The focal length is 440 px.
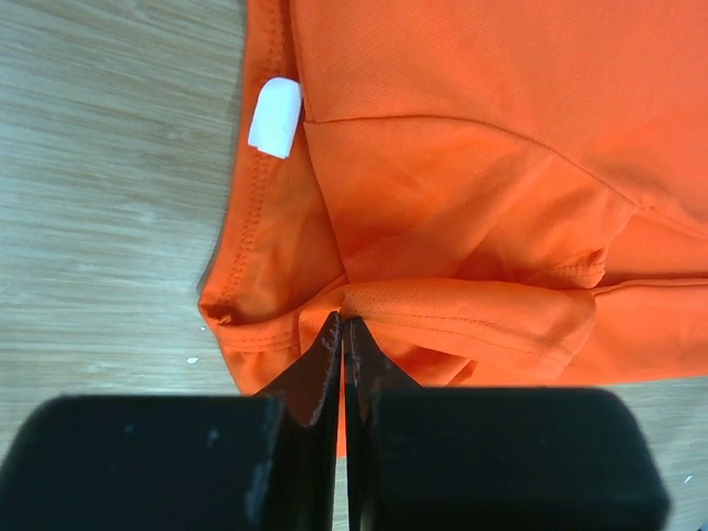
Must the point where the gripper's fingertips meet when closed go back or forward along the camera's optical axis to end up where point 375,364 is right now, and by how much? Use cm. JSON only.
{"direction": "back", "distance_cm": 5.3}

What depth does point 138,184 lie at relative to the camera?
156 mm

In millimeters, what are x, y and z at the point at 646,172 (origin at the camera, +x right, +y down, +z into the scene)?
(153, -50, 225)

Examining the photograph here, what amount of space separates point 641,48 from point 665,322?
7.93 inches

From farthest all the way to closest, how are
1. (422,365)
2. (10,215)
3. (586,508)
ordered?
(422,365) > (10,215) > (586,508)

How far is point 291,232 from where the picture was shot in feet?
0.599

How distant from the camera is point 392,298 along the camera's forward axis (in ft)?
0.565

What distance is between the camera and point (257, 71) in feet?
0.489

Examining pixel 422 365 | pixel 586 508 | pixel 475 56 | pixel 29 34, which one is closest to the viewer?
pixel 586 508

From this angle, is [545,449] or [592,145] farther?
[592,145]

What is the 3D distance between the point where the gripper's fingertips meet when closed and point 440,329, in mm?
59

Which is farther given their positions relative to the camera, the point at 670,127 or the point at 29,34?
the point at 670,127

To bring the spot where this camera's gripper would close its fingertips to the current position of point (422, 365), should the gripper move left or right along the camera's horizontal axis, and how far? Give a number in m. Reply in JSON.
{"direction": "right", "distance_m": 0.038}

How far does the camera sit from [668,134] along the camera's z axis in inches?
8.87

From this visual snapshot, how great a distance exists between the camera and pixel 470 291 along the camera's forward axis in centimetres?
19.0

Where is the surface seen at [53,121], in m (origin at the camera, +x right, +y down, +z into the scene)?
(-0.097, -0.047, 0.138)

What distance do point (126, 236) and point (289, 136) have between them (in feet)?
0.237

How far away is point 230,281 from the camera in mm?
181

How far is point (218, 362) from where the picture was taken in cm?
20.5

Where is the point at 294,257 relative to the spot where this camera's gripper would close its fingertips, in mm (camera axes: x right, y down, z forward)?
(-23, -23, 39)

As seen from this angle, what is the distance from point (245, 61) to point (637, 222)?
22.7 cm

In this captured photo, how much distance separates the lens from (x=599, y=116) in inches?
7.89

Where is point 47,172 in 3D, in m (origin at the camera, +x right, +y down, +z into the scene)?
(-0.103, -0.032, 0.144)

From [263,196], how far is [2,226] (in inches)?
3.52

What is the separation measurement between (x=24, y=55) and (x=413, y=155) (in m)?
0.132

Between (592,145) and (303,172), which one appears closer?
(303,172)

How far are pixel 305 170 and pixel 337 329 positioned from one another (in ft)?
0.244
